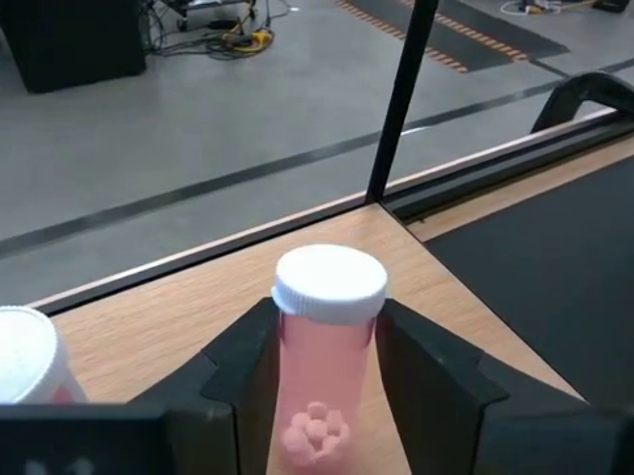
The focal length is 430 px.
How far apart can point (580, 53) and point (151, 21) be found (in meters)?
2.687

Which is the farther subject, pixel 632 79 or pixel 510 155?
pixel 632 79

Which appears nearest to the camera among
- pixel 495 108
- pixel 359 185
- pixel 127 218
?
pixel 127 218

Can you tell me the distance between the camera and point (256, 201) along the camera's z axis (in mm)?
1570

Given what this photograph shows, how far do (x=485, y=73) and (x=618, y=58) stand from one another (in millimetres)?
1012

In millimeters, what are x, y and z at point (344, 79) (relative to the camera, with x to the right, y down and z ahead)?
(142, -849, 2321)

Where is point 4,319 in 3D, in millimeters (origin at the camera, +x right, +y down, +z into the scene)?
(-64, 17, 83)

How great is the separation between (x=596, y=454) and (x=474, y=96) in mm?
2507

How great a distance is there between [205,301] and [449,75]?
2601mm

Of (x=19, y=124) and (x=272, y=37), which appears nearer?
(x=19, y=124)

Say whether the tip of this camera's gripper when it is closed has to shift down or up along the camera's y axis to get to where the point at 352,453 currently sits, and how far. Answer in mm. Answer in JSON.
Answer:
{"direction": "down", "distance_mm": 47}

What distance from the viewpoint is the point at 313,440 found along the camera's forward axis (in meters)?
0.119

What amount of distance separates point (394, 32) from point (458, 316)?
10.115ft

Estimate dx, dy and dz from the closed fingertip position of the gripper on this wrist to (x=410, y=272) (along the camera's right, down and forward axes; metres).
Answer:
(0.037, -0.005, 0.079)

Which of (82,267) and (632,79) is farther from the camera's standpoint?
(632,79)

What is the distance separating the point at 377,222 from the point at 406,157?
170.2 centimetres

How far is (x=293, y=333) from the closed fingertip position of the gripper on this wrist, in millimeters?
13

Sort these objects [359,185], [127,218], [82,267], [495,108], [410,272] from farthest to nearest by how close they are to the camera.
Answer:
1. [495,108]
2. [359,185]
3. [127,218]
4. [82,267]
5. [410,272]

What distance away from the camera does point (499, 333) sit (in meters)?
0.170

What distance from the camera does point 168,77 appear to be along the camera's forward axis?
2196 millimetres

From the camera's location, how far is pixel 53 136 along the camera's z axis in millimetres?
1748

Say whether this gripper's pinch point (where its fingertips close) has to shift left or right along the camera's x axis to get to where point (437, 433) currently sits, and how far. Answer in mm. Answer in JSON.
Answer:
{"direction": "right", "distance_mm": 17}

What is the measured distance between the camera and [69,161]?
1.642 metres

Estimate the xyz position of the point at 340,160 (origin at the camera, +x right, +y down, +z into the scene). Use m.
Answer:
(0.092, -0.320, 1.790)

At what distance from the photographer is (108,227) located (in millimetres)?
1410

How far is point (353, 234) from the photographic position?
0.203 m

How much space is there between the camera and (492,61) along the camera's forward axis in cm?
265.2
